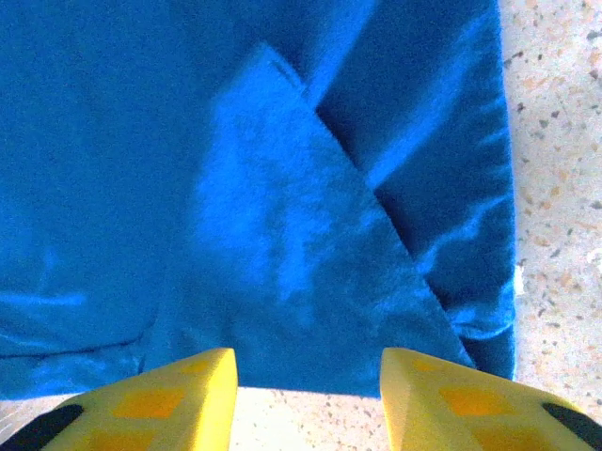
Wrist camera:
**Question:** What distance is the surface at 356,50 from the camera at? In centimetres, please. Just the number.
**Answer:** 10.9

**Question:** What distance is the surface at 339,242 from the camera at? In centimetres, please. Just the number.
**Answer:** 13.3

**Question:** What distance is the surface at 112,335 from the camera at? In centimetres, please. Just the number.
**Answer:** 24.9

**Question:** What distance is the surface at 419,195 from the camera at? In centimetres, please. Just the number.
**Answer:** 11.9

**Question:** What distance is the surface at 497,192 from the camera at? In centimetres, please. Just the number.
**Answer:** 10.8

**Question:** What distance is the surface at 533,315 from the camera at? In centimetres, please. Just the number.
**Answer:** 12.0

